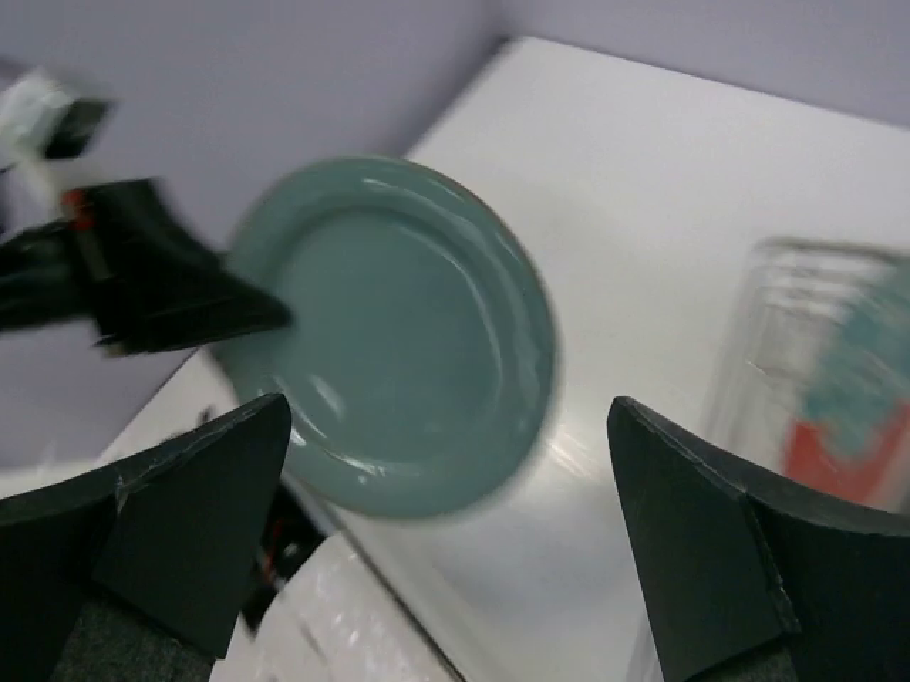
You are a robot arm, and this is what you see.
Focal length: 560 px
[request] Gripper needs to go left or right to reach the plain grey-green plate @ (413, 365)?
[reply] Left.
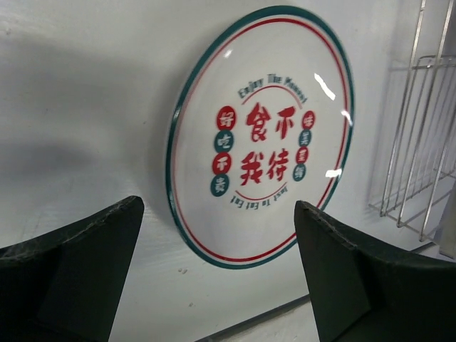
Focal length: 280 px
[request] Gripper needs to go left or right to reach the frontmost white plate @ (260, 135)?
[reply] Right.
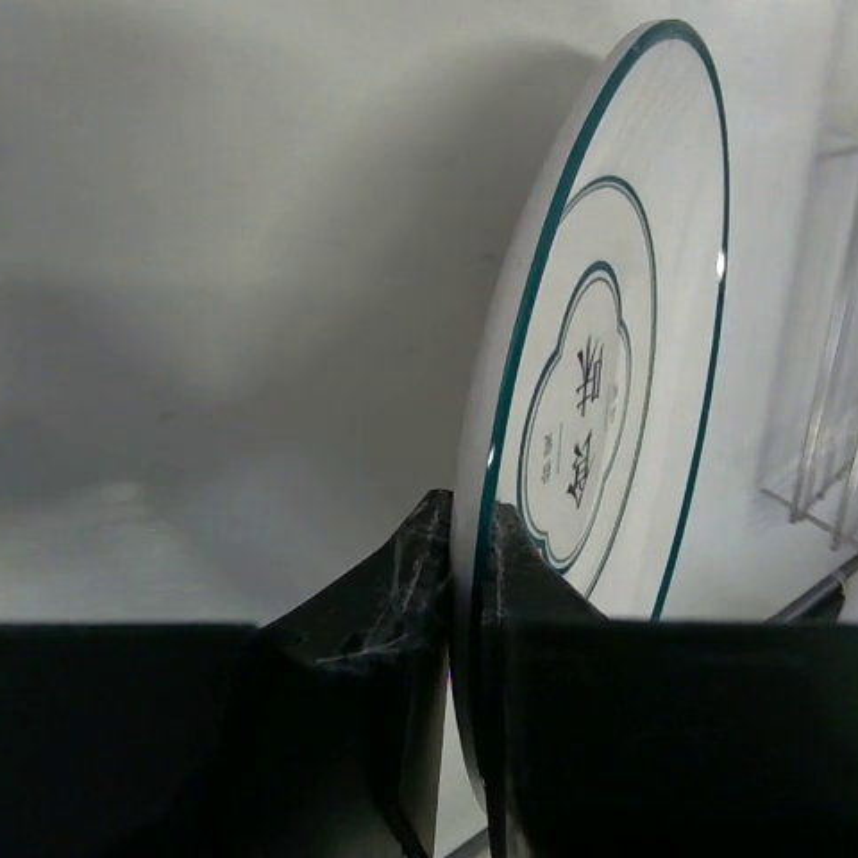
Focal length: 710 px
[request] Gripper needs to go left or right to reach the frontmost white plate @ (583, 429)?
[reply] Right.
